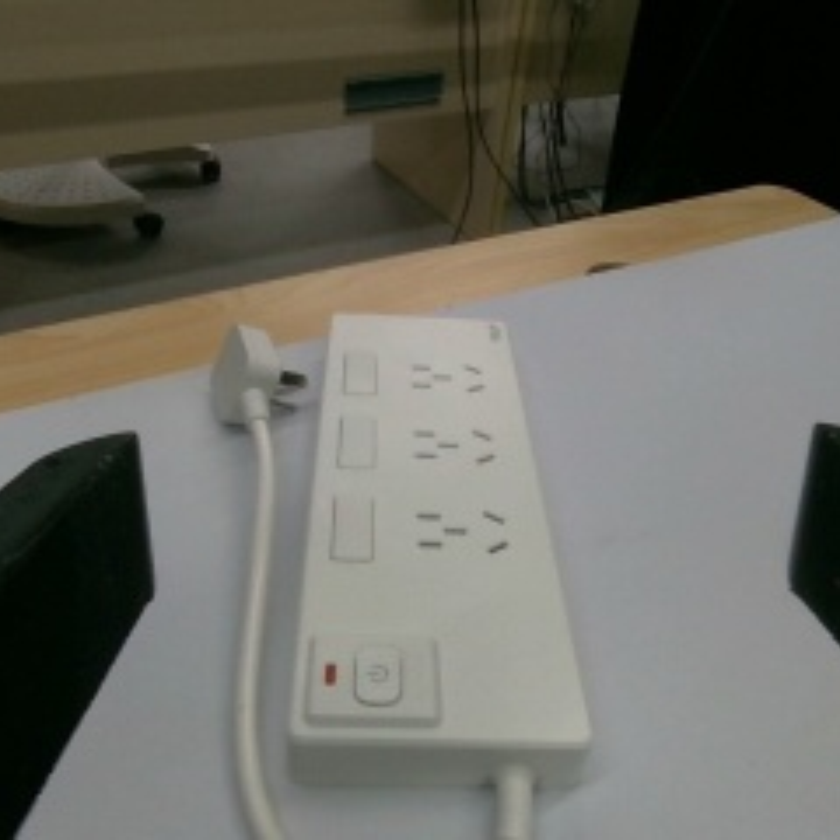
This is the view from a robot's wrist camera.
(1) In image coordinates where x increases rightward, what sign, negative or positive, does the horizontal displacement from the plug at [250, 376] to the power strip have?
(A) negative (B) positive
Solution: B
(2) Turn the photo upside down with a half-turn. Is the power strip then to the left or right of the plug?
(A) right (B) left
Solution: B
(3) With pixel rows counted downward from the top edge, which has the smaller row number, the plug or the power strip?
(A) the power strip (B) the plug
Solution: B
